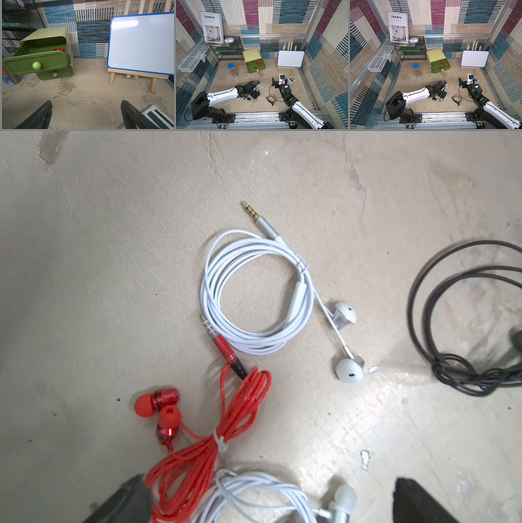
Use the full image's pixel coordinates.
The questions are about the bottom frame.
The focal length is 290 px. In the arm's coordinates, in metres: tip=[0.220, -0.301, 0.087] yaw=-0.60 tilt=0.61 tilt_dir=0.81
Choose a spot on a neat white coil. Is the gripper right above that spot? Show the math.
Neat white coil: at (259, 343)
Where the gripper would land: (261, 439)
Error right in the picture ≈ -0.002 m
Error up in the picture ≈ 0.052 m
Picture right, in the arm's axes = (cos(yaw), sin(yaw)) = (cos(-0.60), sin(-0.60)) = (0.825, -0.565)
Picture up, in the arm's axes = (-sin(yaw), cos(yaw)) = (0.565, 0.825)
Move = error right × picture right + error up × picture up = -0.002 × (0.825, -0.565) + 0.052 × (0.565, 0.825) = (0.028, 0.044) m
Goal = tip + move = (0.220, -0.301) + (0.028, 0.044) = (0.248, -0.257) m
Length of the move = √(0.028² + 0.044²) = 0.052 m
Lined up (within 0.02 m)? 0.052 ≥ 0.02, so no
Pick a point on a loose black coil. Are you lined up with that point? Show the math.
Loose black coil: at (498, 376)
Where the gripper would land: (261, 439)
Error right in the picture ≈ 0.146 m
Error up in the picture ≈ 0.033 m
Picture right, in the arm's axes = (cos(yaw), sin(yaw)) = (cos(-0.60), sin(-0.60)) = (0.825, -0.565)
Picture up, in the arm's axes = (-sin(yaw), cos(yaw)) = (0.565, 0.825)
Move = error right × picture right + error up × picture up = 0.146 × (0.825, -0.565) + 0.033 × (0.565, 0.825) = (0.139, -0.055) m
Goal = tip + move = (0.220, -0.301) + (0.139, -0.055) = (0.359, -0.356) m
Length of the move = √(0.139² + (-0.055)²) = 0.149 m
Lined up (within 0.02 m)? 0.149 ≥ 0.02, so no
